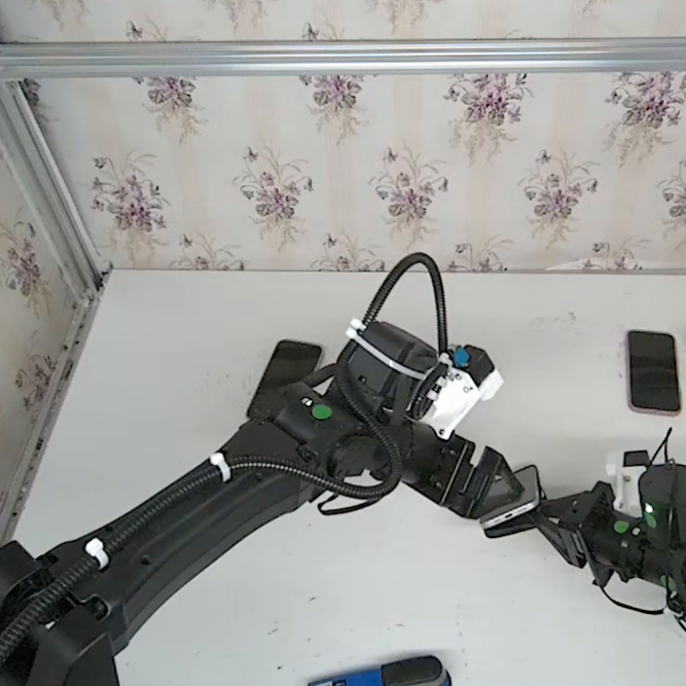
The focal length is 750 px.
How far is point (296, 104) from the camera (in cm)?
108.4
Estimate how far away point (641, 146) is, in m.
1.14
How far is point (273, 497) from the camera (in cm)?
53.2
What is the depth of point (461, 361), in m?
0.72
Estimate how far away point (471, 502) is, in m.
0.68
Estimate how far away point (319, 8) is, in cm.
99.2
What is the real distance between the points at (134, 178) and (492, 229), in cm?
56.9
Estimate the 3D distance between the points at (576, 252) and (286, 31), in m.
0.57
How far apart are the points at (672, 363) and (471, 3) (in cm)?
58.2
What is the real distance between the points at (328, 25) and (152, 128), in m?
0.31
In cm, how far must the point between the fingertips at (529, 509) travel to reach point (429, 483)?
20.0
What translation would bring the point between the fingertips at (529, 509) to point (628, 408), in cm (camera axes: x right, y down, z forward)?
17.2, -9.6, 22.3
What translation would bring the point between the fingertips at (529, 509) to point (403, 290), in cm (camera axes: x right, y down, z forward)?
-13.5, -23.2, -20.3
